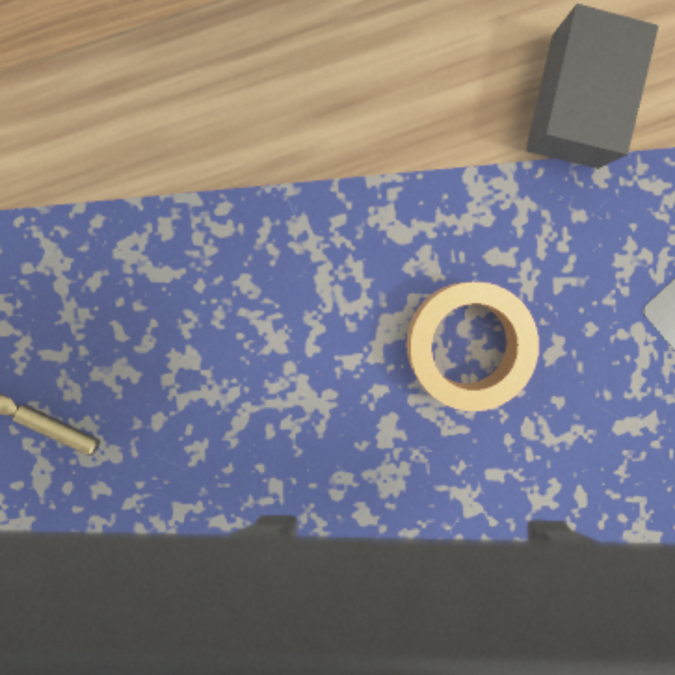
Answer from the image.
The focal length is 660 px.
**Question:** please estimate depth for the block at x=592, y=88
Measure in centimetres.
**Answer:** ~22.0 cm.

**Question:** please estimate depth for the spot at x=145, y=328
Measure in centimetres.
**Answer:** ~25.9 cm.

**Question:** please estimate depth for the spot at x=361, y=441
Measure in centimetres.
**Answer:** ~26.0 cm.

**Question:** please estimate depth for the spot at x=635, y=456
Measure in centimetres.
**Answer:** ~25.7 cm.

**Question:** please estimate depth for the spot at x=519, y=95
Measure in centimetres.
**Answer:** ~25.0 cm.

